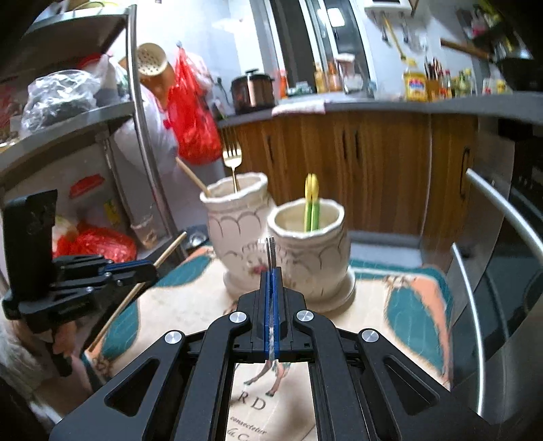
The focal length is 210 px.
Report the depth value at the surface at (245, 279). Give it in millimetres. 255 millimetres
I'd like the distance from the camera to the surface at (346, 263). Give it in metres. 0.213 metres
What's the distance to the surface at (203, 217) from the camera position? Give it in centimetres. 120.3 centimetres
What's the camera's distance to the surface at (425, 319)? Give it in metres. 0.180 metres
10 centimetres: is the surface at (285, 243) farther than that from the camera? yes
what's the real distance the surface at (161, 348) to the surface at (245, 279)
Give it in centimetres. 19.6 centimetres
